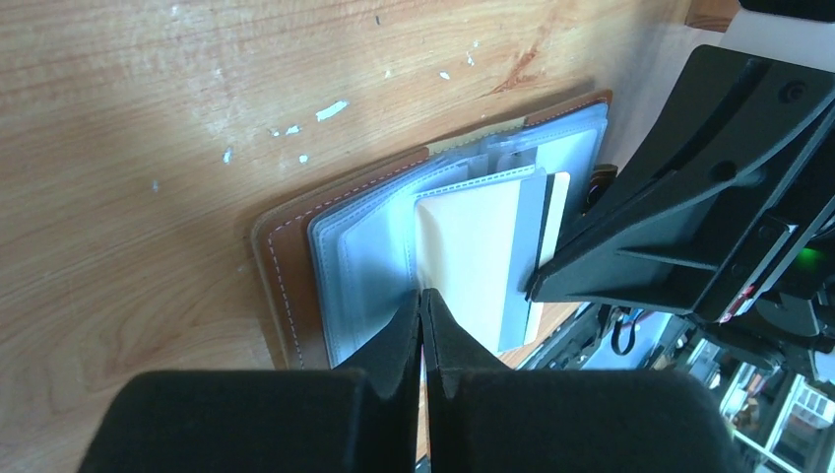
From the hand's current position, the leather cover at (x=280, y=232) is to the left.
